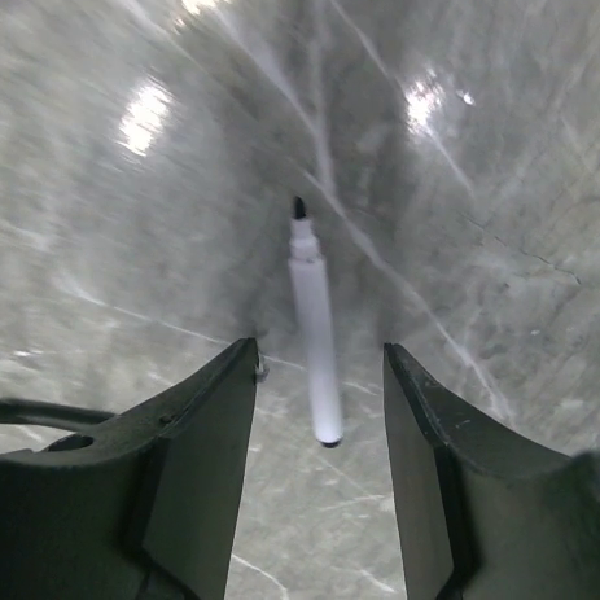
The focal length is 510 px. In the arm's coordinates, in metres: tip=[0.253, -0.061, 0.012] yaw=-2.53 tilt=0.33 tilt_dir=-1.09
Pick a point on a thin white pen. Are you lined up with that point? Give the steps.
Thin white pen: pixel (314, 322)
Going straight down, the gripper lands at: (320, 352)
Gap right in the image ≈ -0.001 m
Gap up in the image ≈ 0.012 m
Image right, in the arm's axes = (cos(yaw), sin(yaw)) = (cos(-2.53), sin(-2.53)) = (-0.819, -0.574)
Image up, in the arm's axes = (-sin(yaw), cos(yaw)) = (0.574, -0.819)
Move = gap right × image right + gap up × image up = -0.001 × (-0.819, -0.574) + 0.012 × (0.574, -0.819) = (0.008, -0.009) m
Target = tip + move = (0.253, -0.061) + (0.008, -0.009) = (0.261, -0.070) m
Distance to move = √(0.008² + (-0.009)²) = 0.012 m
Lined up (within 0.02 m)? 0.012 < 0.02, so yes
